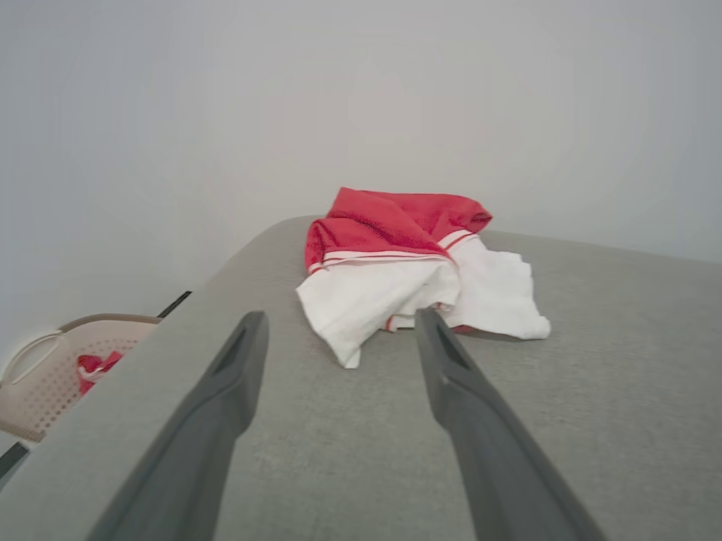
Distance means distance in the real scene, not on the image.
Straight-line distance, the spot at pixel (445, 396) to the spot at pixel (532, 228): 620 mm.
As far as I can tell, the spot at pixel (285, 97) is 594 mm from the camera.
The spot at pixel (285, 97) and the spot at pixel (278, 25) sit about 103 mm from each other.
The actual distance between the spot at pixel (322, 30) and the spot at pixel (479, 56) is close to 231 mm.
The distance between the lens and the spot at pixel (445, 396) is 79 mm.
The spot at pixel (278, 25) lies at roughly 535 mm from the camera.
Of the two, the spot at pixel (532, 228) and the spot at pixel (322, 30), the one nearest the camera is the spot at pixel (322, 30).
